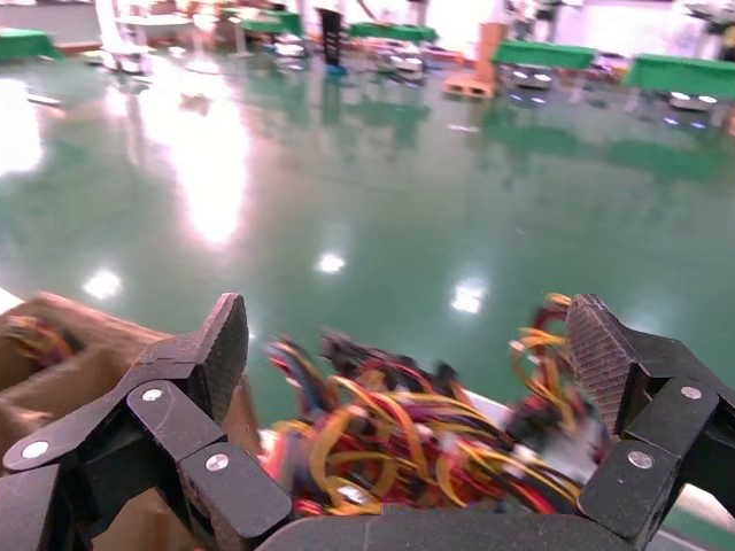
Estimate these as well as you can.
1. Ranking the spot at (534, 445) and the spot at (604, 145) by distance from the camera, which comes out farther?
the spot at (604, 145)
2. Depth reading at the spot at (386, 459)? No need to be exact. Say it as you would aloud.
thirty-one centimetres
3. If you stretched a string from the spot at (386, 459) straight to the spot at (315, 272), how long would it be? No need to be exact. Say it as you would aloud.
two hundred sixteen centimetres
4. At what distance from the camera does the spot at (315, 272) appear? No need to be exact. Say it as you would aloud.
two hundred forty-four centimetres
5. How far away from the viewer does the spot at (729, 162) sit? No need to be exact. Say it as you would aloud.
four hundred eight centimetres
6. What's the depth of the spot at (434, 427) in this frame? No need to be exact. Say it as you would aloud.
thirty-five centimetres
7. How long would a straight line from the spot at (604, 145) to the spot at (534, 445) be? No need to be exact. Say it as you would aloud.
four hundred fifty-five centimetres
